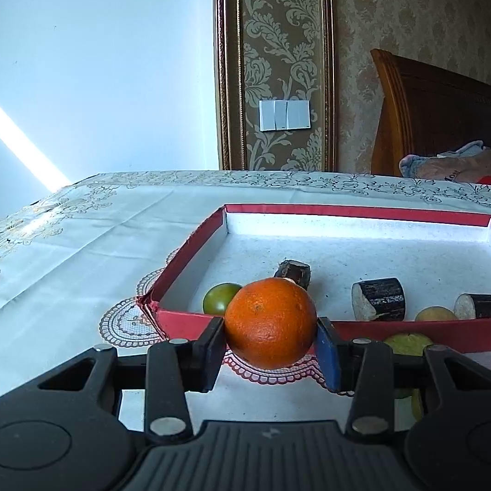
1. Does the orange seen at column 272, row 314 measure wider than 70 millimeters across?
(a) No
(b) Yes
(a)
